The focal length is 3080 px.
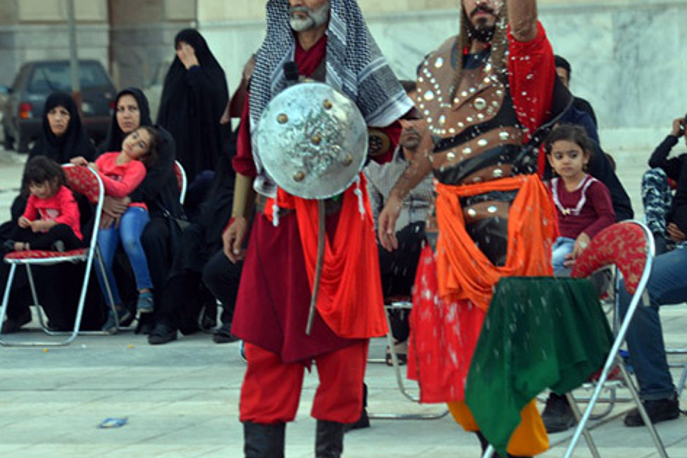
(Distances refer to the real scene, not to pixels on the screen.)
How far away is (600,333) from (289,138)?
120 centimetres

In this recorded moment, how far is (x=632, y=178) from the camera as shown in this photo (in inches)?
1067

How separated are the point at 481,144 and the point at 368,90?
0.64m

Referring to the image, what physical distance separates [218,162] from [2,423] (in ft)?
19.1

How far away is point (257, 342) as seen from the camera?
31.9 ft

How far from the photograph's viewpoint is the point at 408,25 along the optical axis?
2832cm

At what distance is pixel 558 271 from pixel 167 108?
6301 millimetres

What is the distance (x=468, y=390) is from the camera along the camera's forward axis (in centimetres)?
914

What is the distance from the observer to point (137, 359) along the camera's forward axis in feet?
50.9

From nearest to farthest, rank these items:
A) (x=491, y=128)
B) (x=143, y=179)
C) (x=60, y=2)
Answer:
(x=491, y=128)
(x=143, y=179)
(x=60, y=2)

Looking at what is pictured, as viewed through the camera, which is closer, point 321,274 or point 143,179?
point 321,274

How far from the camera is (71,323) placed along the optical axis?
17.5m

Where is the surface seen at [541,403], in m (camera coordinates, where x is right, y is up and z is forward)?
(0.83, -0.73, 12.90)

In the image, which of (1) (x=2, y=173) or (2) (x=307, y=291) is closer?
(2) (x=307, y=291)

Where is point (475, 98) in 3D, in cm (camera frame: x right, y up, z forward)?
(42, 41, 971)

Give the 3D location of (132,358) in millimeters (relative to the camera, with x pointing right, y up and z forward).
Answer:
(-1065, -654, 15613)

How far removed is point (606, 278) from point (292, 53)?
4.15 feet

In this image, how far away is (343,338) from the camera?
9826 millimetres

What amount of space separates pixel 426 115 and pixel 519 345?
120 centimetres

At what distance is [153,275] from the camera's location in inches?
666

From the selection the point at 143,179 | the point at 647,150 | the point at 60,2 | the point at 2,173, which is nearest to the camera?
the point at 143,179

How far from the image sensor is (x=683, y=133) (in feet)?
48.5
